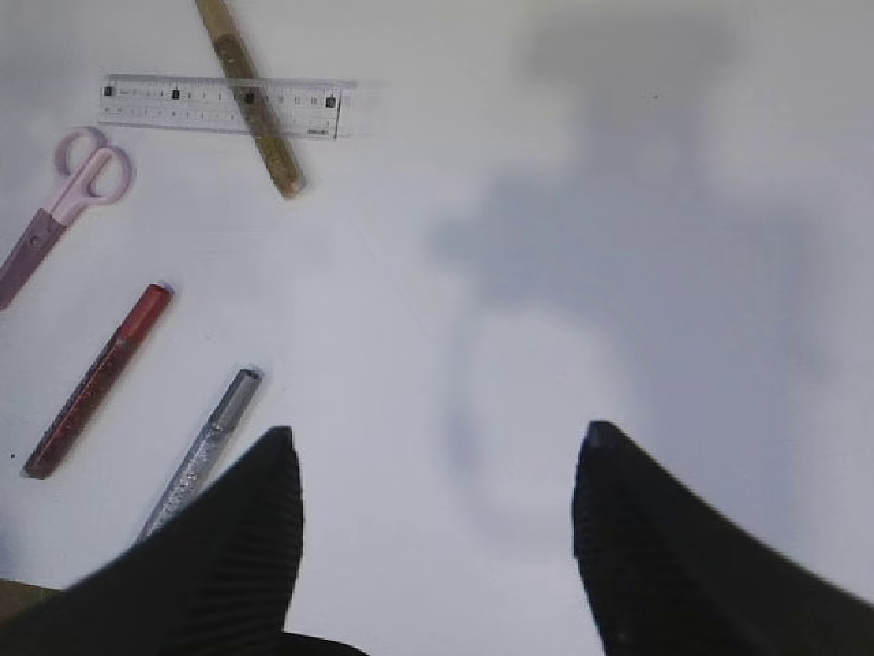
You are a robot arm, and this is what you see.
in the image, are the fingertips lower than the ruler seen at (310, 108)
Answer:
Yes.
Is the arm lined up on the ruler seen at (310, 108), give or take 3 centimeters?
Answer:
No.
